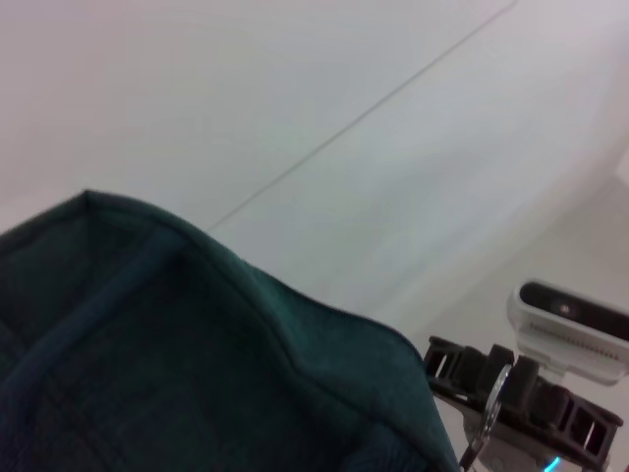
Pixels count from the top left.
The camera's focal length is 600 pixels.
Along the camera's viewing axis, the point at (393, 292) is 1194mm out.
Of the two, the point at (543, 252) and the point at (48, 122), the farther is the point at (543, 252).
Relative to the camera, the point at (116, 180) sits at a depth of 505mm.
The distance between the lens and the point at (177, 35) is 433mm.
